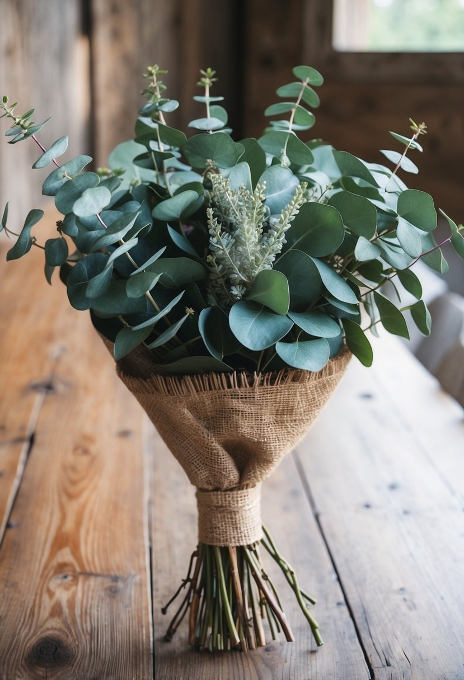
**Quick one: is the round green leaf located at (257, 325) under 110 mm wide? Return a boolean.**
true

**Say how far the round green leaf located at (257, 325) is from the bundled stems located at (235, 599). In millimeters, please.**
354 mm

